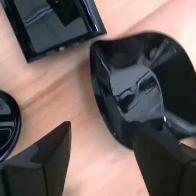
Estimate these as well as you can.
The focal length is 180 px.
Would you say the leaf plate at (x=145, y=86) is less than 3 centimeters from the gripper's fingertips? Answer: nope
